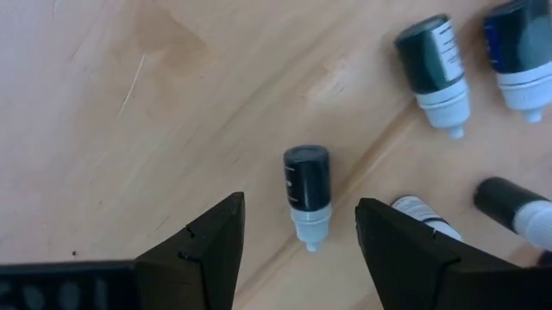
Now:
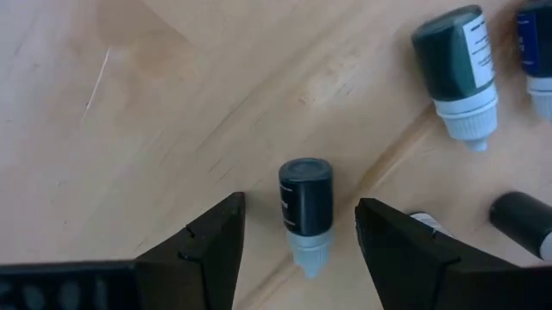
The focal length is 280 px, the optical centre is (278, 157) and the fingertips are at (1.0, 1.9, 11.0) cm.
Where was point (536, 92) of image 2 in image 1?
[505, 86]
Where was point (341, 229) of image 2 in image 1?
[340, 211]
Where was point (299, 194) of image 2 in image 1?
[301, 173]
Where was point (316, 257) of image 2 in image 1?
[318, 231]
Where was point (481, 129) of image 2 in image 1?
[456, 117]
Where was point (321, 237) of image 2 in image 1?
[321, 211]
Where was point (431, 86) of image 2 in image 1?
[411, 81]
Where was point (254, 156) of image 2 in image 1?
[262, 143]
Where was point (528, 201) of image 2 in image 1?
[508, 186]
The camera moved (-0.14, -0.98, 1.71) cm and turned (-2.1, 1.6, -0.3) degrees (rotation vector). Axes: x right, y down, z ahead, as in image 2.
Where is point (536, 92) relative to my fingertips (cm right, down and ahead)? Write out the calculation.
In image 1: (505, 86)
Lens distortion: small
Corrected for the turn = (505, 86) rotated by (2.1, -1.6, 0.3) degrees = (495, 78)
Parallax in x = 495 - 536 = -41 px
Pixels from centre = 495 - 278 = 217 px
Depth = (focal length × move right - pixels from centre × move ahead) / parallax = (280 × (-0.14) - 217 × 1.71) / (-41) = (-39.2 - 371.07) / (-41) = -410.27 / (-41) = 10.0 cm
Right of the camera = (x - centre x) × depth / focal length = (536 - 278) × 10.0 / 280 = 9.2 cm
Down from the camera = (y - centre y) × depth / focal length = (92 - 157) × 10.0 / 280 = -2.3 cm
From the fingertips = (right, down, depth) - fingertips = (9.2, -2.3, 10.0) - (1.0, 1.9, 11.0) = (8.2, -4.2, -1.0) cm
If I closed now, would that point be between the fingertips? no
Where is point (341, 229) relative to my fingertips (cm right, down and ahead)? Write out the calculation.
In image 1: (340, 211)
Lens distortion: small
Corrected for the turn = (340, 211) rotated by (2.1, -1.6, 0.3) degrees = (331, 200)
Parallax in y = 200 - 229 = -29 px
Pixels from centre = 200 - 157 = 43 px
Depth = (focal length × move down - pixels from centre × move ahead) / parallax = (280 × (-0.98) - 43 × 1.71) / (-29) = (-274.4 - 73.53) / (-29) = -347.93 / (-29) = 12.0 cm
Right of the camera = (x - centre x) × depth / focal length = (341 - 278) × 12.0 / 280 = 2.7 cm
Down from the camera = (y - centre y) × depth / focal length = (229 - 157) × 12.0 / 280 = 3.1 cm
From the fingertips = (right, down, depth) - fingertips = (2.7, 3.1, 12.0) - (1.0, 1.9, 11.0) = (1.7, 1.2, 1.0) cm
If I closed now, would that point be between the fingertips? maybe
